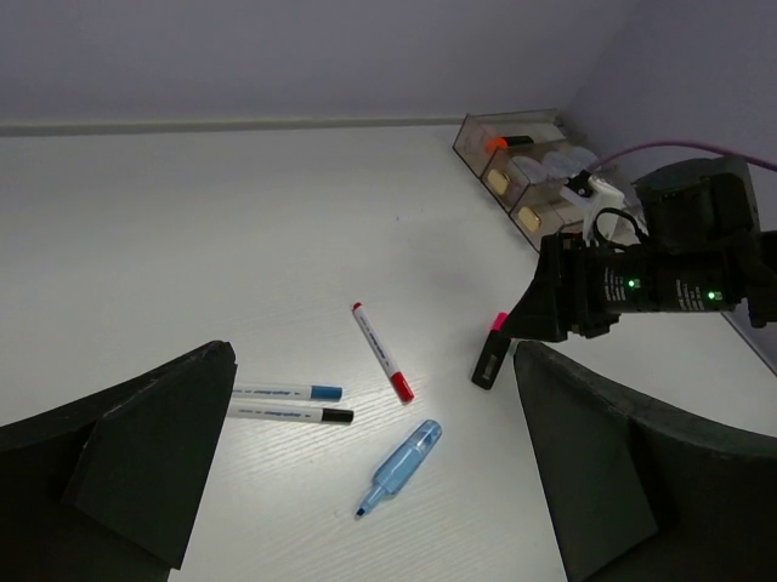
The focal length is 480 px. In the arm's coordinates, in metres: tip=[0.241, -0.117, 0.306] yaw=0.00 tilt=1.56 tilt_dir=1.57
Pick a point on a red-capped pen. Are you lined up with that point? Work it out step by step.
Red-capped pen: pixel (392, 370)
Spot straight below the gripper: (279, 543)
Gap right in the picture ≈ 0.093 m
Gap up in the picture ≈ 0.167 m
Picture right, in the arm's axes = (cos(yaw), sin(yaw)) = (cos(0.00), sin(0.00)) = (1.000, 0.000)
Picture up, in the arm's axes = (-sin(yaw), cos(yaw)) = (0.000, 1.000)
Move = gap right × picture right + gap up × picture up = 0.093 × (1.000, 0.000) + 0.167 × (0.000, 1.000) = (0.093, 0.167) m
Target = tip + move = (0.241, -0.117) + (0.093, 0.167) = (0.334, 0.050) m
Length of the move = √(0.093² + 0.167²) = 0.191 m
Lined up (within 0.02 m)? 0.191 ≥ 0.02, so no
